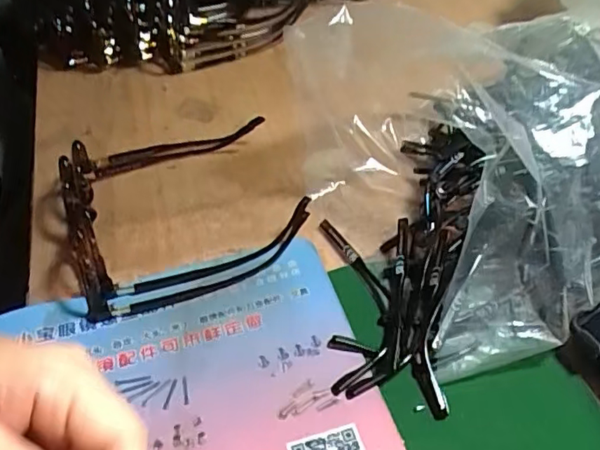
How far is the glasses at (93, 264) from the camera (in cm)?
40.8
